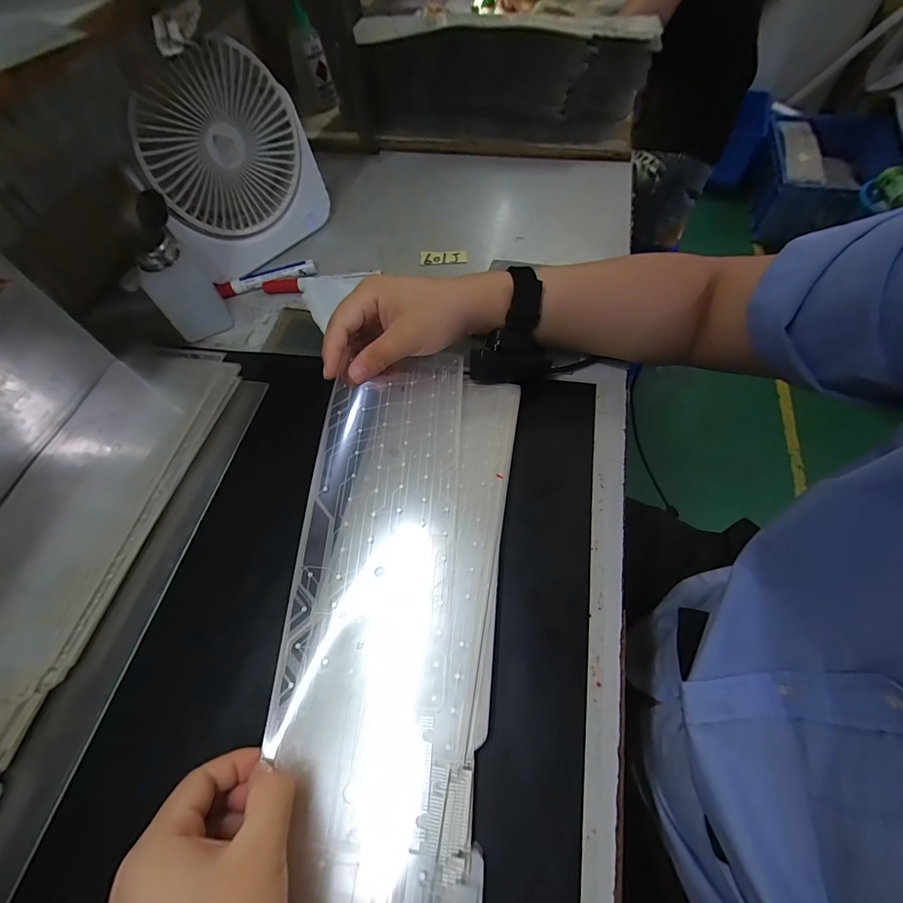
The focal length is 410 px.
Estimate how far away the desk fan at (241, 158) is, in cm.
43.5
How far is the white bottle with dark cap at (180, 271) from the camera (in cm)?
41.3
